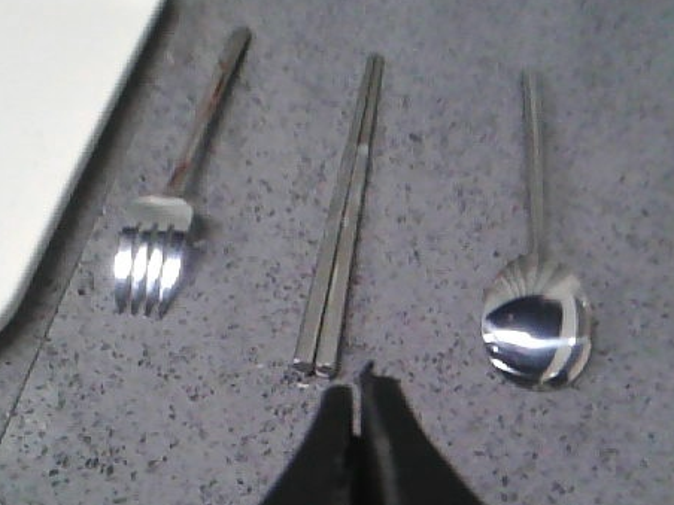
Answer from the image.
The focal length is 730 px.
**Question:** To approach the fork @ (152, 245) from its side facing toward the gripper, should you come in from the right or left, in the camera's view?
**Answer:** Right

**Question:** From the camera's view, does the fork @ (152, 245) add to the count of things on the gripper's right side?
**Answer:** No

